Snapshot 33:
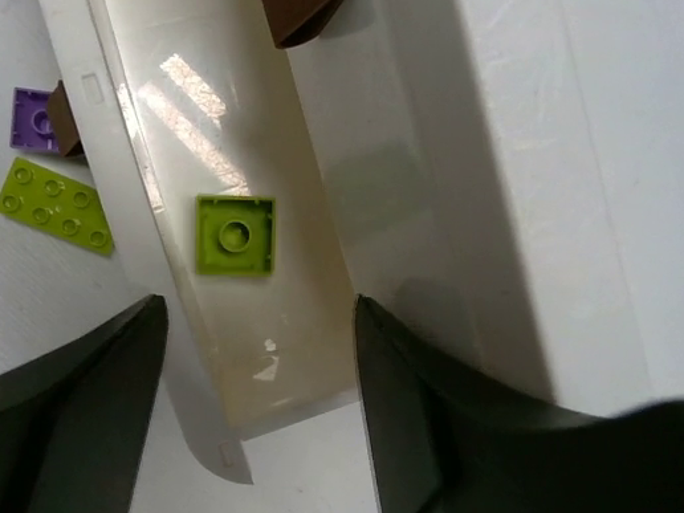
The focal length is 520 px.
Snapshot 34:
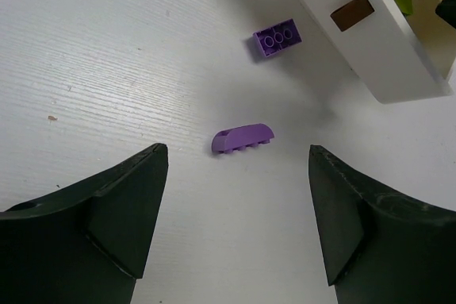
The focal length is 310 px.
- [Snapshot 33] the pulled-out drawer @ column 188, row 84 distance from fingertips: 120 millimetres
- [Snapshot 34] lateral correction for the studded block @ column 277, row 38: right
